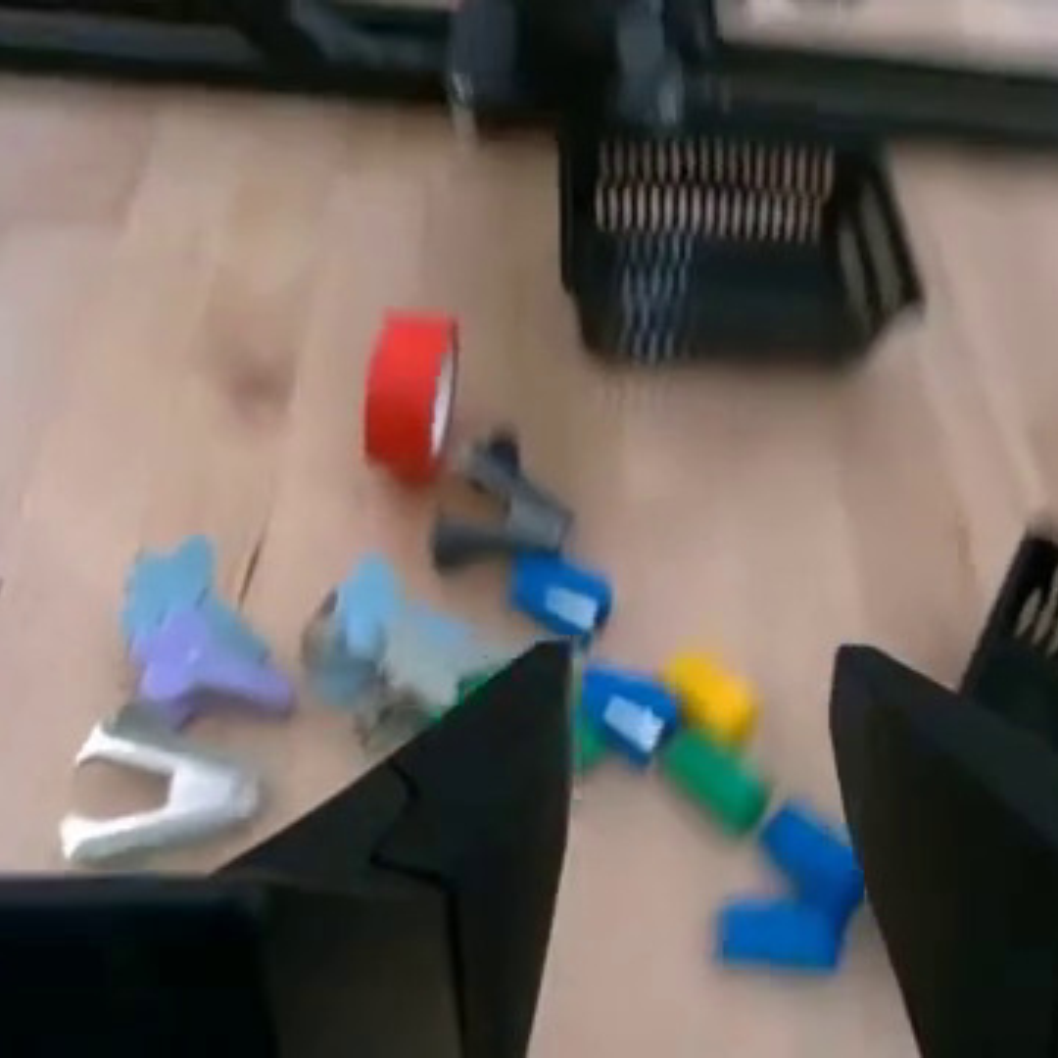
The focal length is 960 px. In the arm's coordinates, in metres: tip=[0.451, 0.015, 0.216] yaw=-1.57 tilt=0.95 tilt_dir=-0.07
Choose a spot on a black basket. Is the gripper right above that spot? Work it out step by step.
Black basket: pixel (736, 251)
Going straight down, the gripper lands at: (587, 988)
Error right in the picture ≈ 0.065 m
Error up in the picture ≈ 0.338 m
Picture right, in the arm's axes = (cos(yaw), sin(yaw)) = (cos(-1.57), sin(-1.57)) = (0.001, -1.000)
Picture up, in the arm's axes = (-sin(yaw), cos(yaw)) = (1.000, 0.001)
Move = error right * picture right + error up * picture up = 0.065 * (0.001, -1.000) + 0.338 * (1.000, 0.001) = (0.338, -0.065) m
Target = tip + move = (0.451, 0.015) + (0.338, -0.065) = (0.789, -0.050) m
Length of the move = sqrt(0.338^2 + (-0.065)^2) = 0.344 m
Lined up (within 0.02 m)? 0.344 >= 0.02, so no
